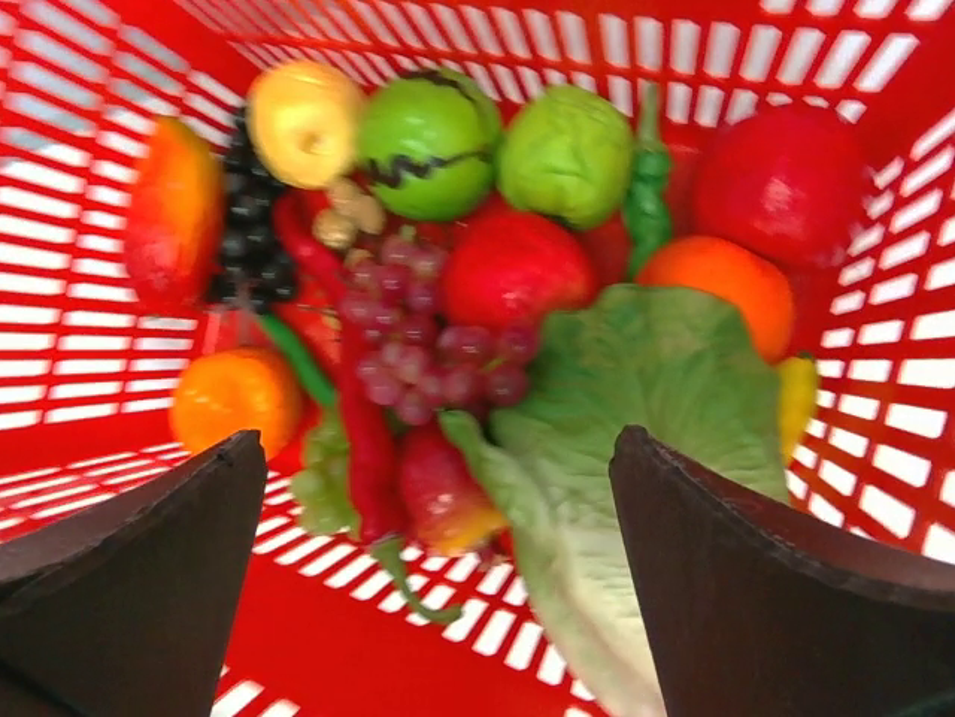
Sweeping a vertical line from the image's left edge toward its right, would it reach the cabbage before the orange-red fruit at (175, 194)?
No.
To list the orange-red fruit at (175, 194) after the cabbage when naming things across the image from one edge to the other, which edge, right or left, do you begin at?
Right.
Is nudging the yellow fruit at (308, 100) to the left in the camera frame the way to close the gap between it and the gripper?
No.
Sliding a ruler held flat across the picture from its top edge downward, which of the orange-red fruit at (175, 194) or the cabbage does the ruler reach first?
The orange-red fruit.
